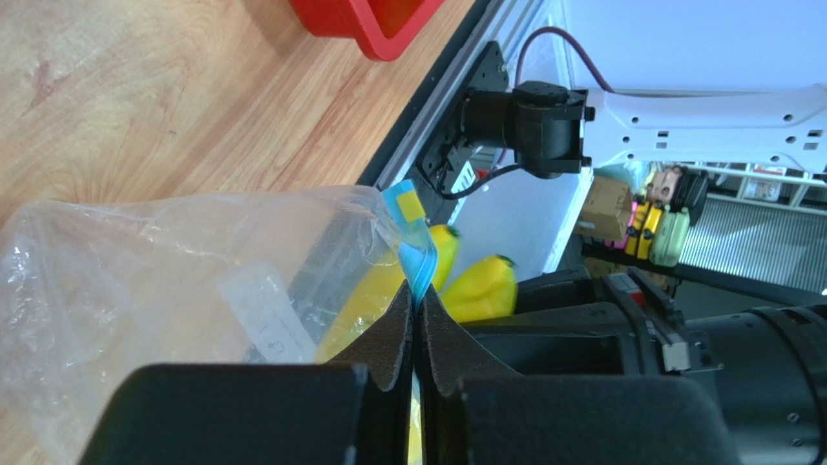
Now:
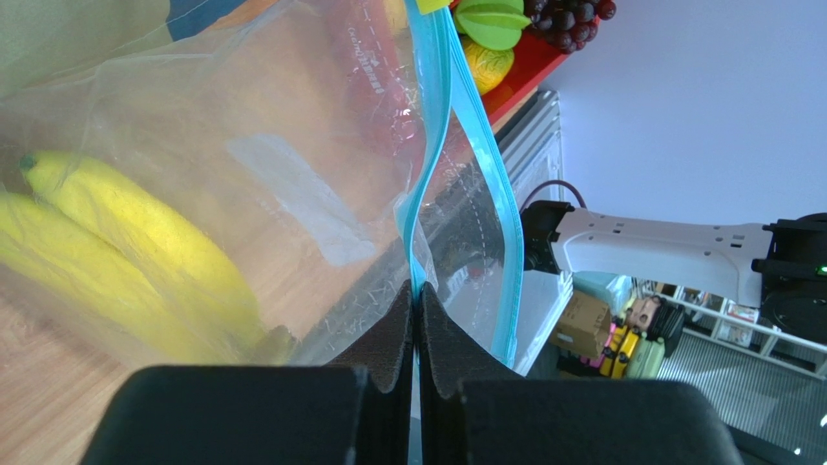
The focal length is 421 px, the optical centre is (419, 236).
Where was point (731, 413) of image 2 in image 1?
[761, 269]
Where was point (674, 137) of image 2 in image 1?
out of view
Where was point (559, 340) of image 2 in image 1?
[581, 228]
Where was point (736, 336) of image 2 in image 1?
[764, 192]
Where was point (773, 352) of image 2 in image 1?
[803, 202]
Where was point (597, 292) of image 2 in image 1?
[615, 173]
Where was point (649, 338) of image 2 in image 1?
[672, 210]
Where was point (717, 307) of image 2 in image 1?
[742, 166]
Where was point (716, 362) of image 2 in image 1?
[743, 222]
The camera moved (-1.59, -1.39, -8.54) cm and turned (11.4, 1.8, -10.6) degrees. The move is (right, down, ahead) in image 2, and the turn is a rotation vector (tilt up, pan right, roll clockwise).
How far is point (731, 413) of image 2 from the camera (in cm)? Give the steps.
In image 1: (761, 269)
Lens distortion: small
Without the rotation = (761, 269) rotated by (-11.4, -1.8, 10.6) degrees = (736, 417)
Parallax in x = 736 - 731 = 5 px, too small to triangulate
Depth by eye: about 356.1 cm
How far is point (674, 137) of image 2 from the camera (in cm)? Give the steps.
In image 1: out of view, so can't triangulate
Depth by eye: about 66.6 cm
